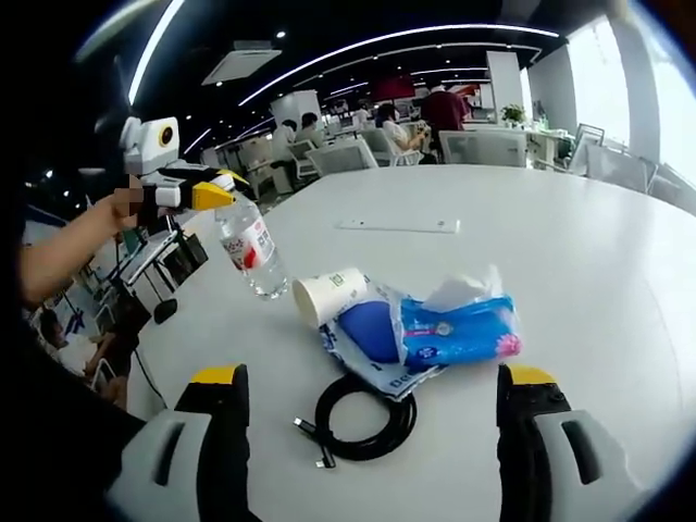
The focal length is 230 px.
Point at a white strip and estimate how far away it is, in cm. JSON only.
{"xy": [281, 76], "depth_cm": 329.9}
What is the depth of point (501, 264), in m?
0.351
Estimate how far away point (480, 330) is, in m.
0.214
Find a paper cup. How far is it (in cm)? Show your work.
Pixel: (324, 296)
Opposite edges: (326, 274), (335, 316)
Span in pixels = √((335 − 326)² + (316 − 274)²) = 43 px
Physical span ≈ 5.6 cm
Depth = focal length × physical span ÷ span in pixels = 230 × 5.6 ÷ 43 = 30.0 cm
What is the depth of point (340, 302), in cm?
28.8
